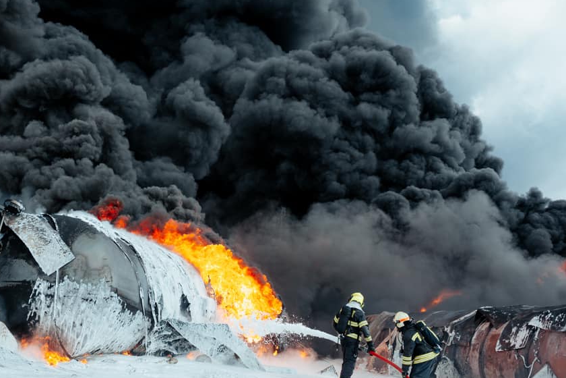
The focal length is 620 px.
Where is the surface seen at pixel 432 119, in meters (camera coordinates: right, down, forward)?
(8.49, -3.96, 36.98)

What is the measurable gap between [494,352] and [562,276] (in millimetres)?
15810

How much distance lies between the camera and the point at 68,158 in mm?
20195

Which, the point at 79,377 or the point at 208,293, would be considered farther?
the point at 208,293

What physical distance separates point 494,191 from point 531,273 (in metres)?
5.49

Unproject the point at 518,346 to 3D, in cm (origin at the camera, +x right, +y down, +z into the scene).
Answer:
(446, 302, 1249)

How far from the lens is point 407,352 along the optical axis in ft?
33.9

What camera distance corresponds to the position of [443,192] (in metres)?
30.9

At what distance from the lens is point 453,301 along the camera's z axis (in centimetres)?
2604

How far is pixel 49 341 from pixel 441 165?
2623 cm

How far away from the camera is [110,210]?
58.9ft

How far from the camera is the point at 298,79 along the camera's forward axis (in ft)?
100

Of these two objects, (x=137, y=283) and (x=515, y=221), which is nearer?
(x=137, y=283)

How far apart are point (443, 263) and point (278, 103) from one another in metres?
10.4

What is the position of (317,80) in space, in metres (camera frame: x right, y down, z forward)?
(1.60, -5.31, 30.95)

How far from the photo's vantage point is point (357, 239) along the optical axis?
2631 cm

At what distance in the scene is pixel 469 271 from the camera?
26.7 meters

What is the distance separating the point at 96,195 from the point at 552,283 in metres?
18.7

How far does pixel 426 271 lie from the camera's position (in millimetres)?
26221

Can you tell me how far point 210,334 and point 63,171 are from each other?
10.7 metres

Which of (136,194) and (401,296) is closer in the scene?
(136,194)

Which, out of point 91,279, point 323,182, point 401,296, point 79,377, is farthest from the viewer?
point 323,182

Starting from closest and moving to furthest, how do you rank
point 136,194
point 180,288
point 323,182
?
point 180,288 < point 136,194 < point 323,182
